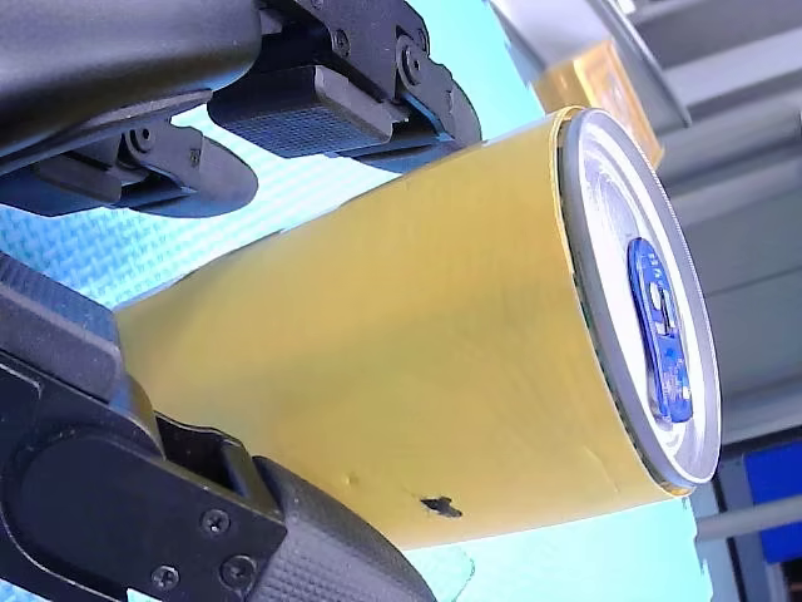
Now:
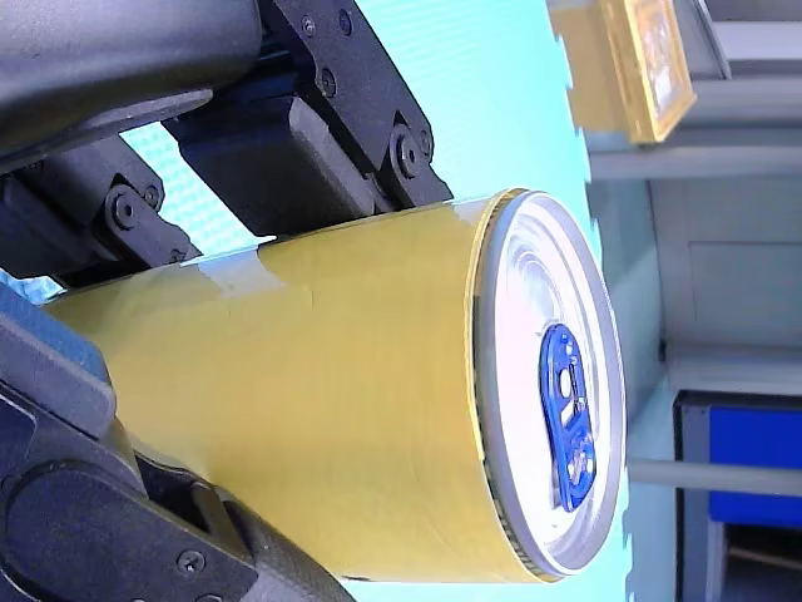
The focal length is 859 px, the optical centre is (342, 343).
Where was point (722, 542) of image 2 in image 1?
[782, 581]
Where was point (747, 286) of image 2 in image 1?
[753, 326]
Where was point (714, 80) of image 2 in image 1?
[678, 130]
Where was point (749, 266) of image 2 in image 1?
[751, 306]
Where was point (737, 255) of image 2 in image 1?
[737, 298]
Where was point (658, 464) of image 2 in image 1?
[706, 520]
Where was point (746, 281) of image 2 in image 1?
[751, 321]
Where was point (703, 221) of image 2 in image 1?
[697, 275]
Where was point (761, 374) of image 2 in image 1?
[785, 407]
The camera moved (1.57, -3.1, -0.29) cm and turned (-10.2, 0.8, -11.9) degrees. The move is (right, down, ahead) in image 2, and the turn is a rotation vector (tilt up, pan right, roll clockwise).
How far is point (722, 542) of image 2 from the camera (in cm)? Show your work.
Match in image 1: (782, 581)
Lens distortion: too large to triangulate
Depth by eye ~ 287.6 cm
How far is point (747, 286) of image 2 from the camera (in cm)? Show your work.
Match in image 1: (753, 326)
Lens distortion: too large to triangulate
Depth by eye ~ 227.8 cm
